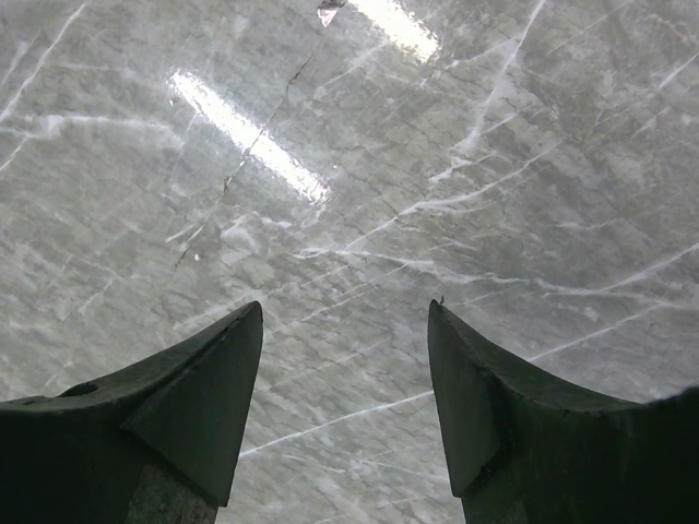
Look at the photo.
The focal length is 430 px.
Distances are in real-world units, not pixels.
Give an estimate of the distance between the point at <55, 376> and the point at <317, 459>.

Around 8.8 inches, point to point.

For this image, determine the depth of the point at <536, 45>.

Roughly 7.5 inches.

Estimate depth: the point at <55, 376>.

Its depth is about 13.4 inches.

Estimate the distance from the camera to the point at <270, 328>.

Close to 10.8 inches.

